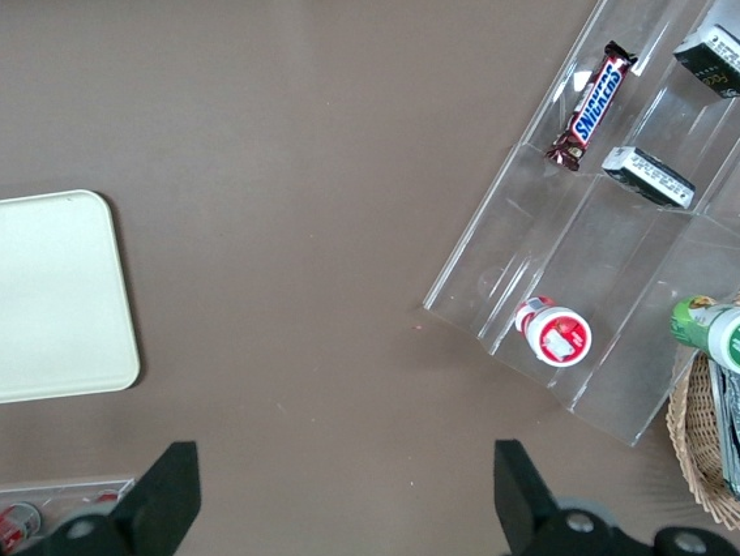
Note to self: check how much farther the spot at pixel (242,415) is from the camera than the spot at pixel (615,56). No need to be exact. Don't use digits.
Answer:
seventeen centimetres
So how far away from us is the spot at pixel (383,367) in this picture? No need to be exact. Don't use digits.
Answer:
sixty-four centimetres
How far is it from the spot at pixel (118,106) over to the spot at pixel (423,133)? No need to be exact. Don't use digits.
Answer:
thirty-six centimetres
